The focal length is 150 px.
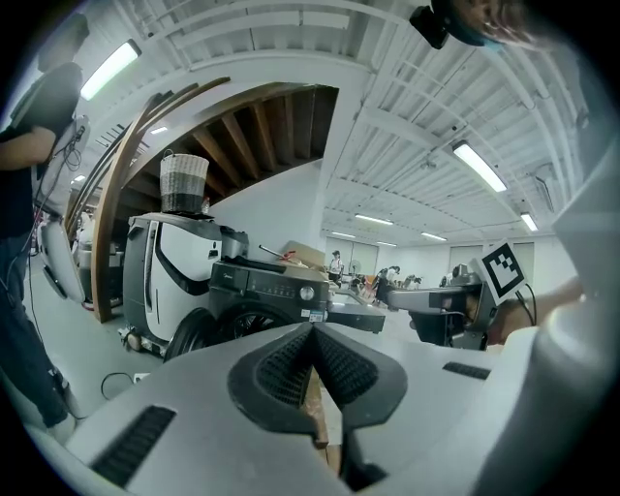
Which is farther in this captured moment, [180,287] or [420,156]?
[420,156]

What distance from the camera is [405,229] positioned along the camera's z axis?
4868 millimetres

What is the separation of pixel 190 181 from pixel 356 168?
249.4 centimetres

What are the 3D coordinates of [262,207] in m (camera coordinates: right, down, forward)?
(-0.709, -0.611, 2.059)

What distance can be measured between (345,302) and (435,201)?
10.782 ft

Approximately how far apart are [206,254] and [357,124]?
1.825 m

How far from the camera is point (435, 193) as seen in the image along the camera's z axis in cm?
241.4

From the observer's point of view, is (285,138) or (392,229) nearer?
(285,138)

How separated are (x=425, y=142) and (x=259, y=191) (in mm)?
2272

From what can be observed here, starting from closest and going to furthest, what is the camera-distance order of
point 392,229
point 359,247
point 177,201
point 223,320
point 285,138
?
point 223,320 → point 177,201 → point 285,138 → point 392,229 → point 359,247

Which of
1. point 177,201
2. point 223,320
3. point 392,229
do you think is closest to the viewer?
point 223,320

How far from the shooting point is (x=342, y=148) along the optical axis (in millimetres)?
1645

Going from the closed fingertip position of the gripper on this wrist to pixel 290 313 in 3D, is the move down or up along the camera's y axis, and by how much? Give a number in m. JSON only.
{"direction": "down", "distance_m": 0.251}

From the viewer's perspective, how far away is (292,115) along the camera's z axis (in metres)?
1.220

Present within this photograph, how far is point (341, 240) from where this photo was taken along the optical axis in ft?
22.462

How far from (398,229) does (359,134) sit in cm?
443.7

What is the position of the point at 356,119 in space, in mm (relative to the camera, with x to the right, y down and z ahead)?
(468, -1298, 1144)

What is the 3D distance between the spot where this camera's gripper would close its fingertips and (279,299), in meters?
0.592

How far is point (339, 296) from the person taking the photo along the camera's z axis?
1.725 m

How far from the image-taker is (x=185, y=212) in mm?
837

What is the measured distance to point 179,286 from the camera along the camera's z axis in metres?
0.709

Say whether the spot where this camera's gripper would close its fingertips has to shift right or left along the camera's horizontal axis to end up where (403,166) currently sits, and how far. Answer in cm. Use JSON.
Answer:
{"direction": "right", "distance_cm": 152.3}

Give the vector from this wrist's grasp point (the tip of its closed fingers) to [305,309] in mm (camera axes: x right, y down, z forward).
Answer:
(-29, 233, 553)

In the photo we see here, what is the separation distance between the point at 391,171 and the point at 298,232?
1977 mm

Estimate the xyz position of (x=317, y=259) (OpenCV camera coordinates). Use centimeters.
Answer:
(10.1, 14.2, 205.9)

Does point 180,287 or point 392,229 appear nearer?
point 180,287

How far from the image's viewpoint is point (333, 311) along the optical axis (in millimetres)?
1115
